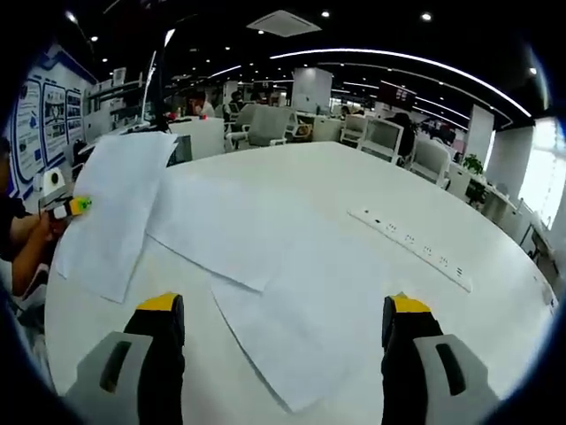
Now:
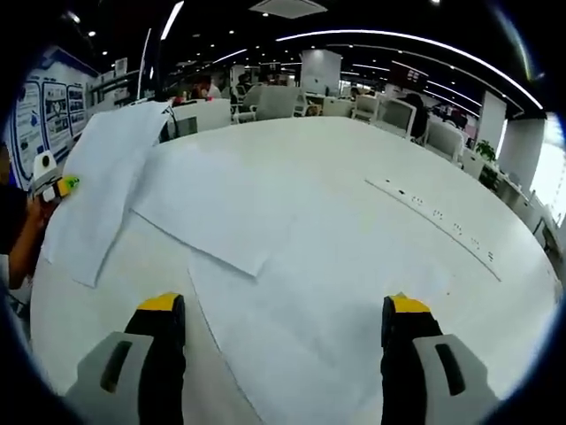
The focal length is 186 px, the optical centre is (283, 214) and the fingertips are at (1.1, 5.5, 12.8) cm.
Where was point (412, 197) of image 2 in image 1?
[387, 225]
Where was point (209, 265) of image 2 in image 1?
[224, 285]
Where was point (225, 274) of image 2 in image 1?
[239, 292]
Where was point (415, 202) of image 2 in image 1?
[389, 229]
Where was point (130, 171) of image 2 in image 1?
[145, 199]
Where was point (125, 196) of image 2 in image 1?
[143, 222]
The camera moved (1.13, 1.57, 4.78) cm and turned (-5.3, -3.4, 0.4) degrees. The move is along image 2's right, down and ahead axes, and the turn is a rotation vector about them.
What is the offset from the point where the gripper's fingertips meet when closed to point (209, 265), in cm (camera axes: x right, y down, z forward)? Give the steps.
Same point in image 1: (224, 285)
Lens distortion: small
With the camera's turn undone = (224, 285) rotated by (5.3, 3.4, -0.4) degrees = (238, 265)
Shift in x = 238 - 209 = 29 px
Pixels from centre = 238 - 283 = -45 px
Depth = (focal length * move right - pixels from centre * move ahead) / shift = (186 * 1.13 - (-45) * 4.78) / 29 = (210.18 - (-215.1)) / 29 = 425.28 / 29 = 14.7 cm
Right of the camera: about -6.4 cm
Down from the camera: about 4.3 cm
Offset = (right, down, depth) - fingertips = (-6.4, 4.3, 14.7) - (1.1, 5.5, 12.8) = (-7.5, -1.2, 1.9) cm
Between the fingers? no
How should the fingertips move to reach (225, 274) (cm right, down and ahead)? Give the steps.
Same point in image 1: (239, 292)
Lens distortion: small
With the camera's turn undone = (239, 292) rotated by (5.3, 3.4, -0.4) degrees = (252, 272)
Shift in x = 252 - 225 = 27 px
Pixels from centre = 252 - 283 = -31 px
Depth = (focal length * move right - pixels from centre * move ahead) / shift = (186 * 1.13 - (-31) * 4.78) / 27 = (210.18 - (-148.18)) / 27 = 358.36 / 27 = 13.3 cm
Right of the camera: about -4.4 cm
Down from the camera: about 4.6 cm
Offset = (right, down, depth) - fingertips = (-4.4, 4.6, 13.3) - (1.1, 5.5, 12.8) = (-5.5, -0.9, 0.5) cm
Between the fingers? no
